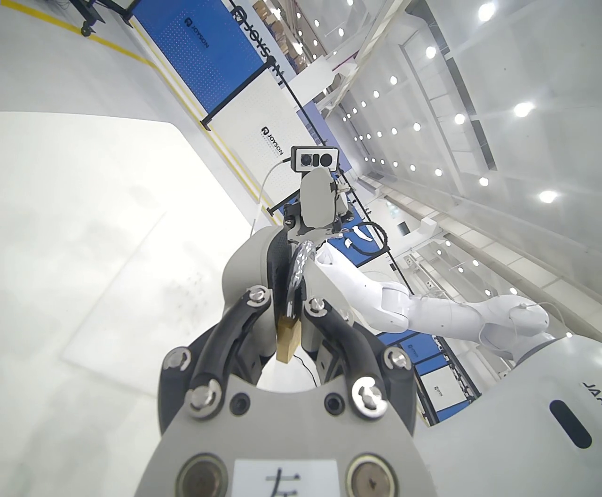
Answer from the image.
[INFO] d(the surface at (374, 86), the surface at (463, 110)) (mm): 2663
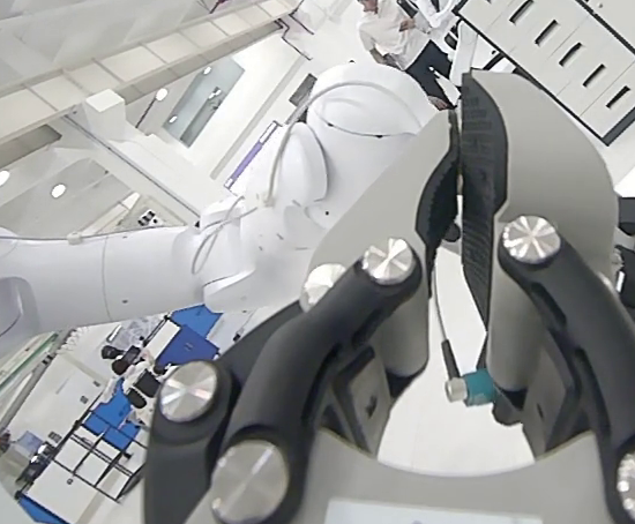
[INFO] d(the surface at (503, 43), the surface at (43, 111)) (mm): 4586
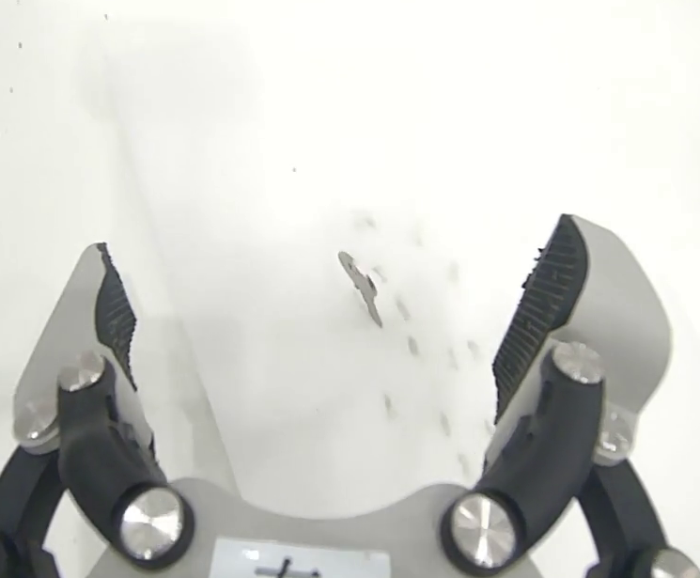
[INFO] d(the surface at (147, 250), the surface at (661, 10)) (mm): 277
